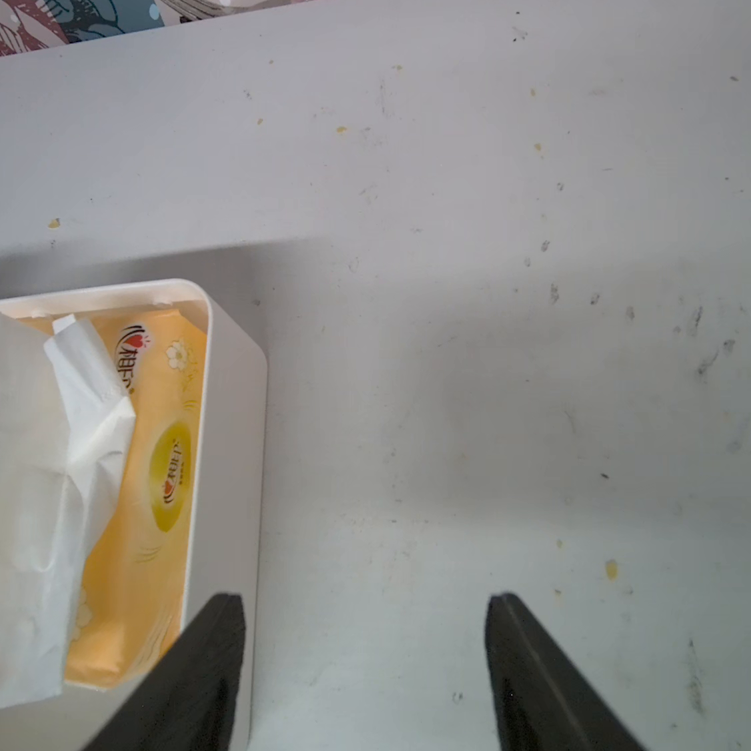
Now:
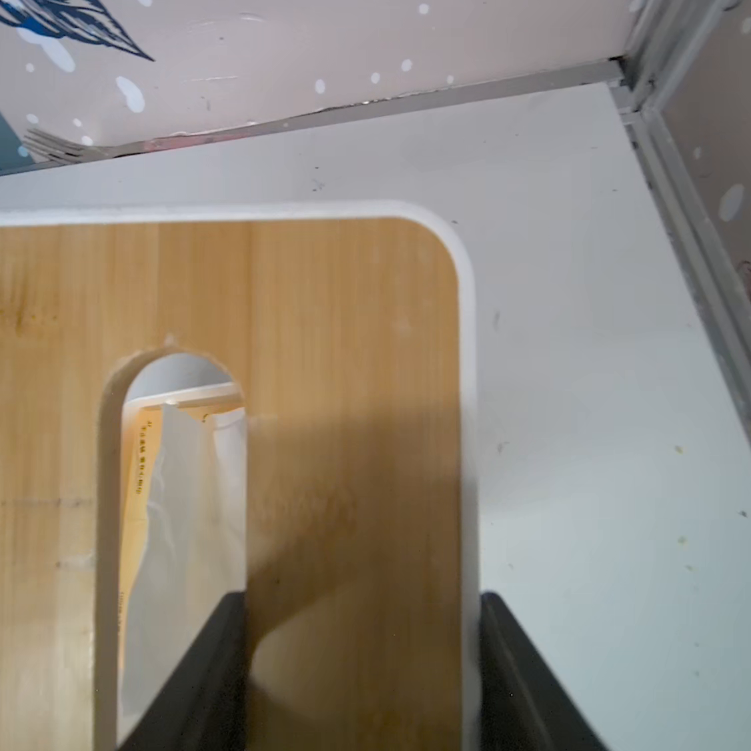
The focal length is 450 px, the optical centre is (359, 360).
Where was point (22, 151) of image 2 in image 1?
[153, 11]
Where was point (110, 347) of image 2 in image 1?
moved
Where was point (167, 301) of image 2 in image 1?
moved
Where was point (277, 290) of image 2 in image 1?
out of view
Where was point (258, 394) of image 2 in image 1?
moved
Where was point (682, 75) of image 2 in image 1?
out of view
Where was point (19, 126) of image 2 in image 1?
out of view
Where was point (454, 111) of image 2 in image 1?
out of view
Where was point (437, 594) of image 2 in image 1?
moved
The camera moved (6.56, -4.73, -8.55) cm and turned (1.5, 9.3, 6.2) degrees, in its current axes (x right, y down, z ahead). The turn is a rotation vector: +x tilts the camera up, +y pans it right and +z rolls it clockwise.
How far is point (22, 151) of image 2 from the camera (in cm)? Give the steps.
Same point in image 1: (153, 11)
Lens distortion: small, but non-square pixels can throw off triangulation
Depth by eye ≈ 41.7 cm
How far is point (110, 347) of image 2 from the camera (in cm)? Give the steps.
Same point in image 1: it moved, so can't triangulate
Depth by eye ≈ 9.3 cm
